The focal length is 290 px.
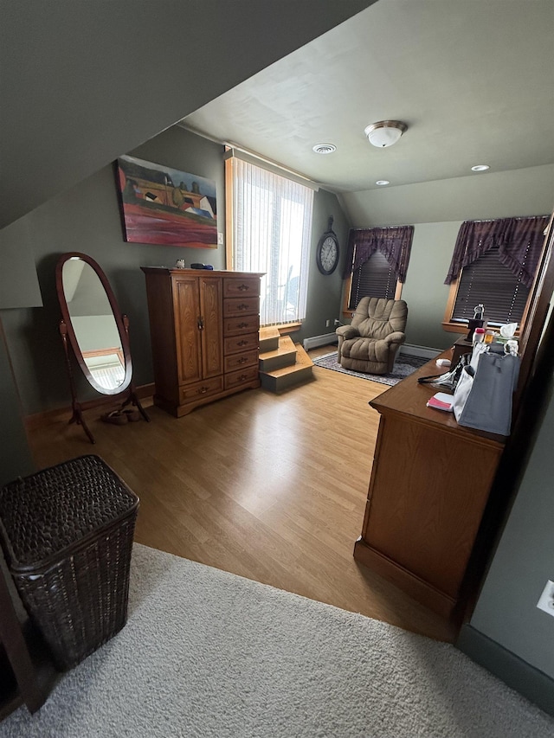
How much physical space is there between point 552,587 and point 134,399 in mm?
2603

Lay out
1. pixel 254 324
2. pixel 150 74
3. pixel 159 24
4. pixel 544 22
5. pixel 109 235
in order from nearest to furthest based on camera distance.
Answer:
pixel 159 24
pixel 150 74
pixel 544 22
pixel 109 235
pixel 254 324

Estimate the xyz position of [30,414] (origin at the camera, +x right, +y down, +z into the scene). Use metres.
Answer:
(-1.90, 0.35, 2.22)

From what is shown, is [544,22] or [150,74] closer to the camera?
[150,74]

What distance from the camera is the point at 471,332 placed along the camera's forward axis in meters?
2.49

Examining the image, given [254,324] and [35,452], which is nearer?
[35,452]

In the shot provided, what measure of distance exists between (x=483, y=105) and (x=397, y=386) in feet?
7.66

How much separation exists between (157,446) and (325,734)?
173 cm

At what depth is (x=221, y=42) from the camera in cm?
53

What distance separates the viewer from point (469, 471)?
39.2 inches

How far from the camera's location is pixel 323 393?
3.24 m

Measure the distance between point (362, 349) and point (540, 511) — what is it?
10.2ft

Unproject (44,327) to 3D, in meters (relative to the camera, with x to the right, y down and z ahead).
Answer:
(-1.77, -0.32, 2.19)

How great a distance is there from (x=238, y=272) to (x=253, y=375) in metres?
1.12

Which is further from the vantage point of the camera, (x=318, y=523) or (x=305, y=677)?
(x=318, y=523)

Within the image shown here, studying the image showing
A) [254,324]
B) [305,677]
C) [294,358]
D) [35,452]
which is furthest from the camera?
[294,358]

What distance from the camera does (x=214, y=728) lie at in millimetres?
847

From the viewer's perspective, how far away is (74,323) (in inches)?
86.0

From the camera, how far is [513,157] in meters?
2.99

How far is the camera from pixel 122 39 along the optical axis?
46 centimetres

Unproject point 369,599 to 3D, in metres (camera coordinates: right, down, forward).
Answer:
(0.39, 0.96, 1.21)

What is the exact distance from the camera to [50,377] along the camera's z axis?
2.29 metres

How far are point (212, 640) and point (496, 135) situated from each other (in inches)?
158
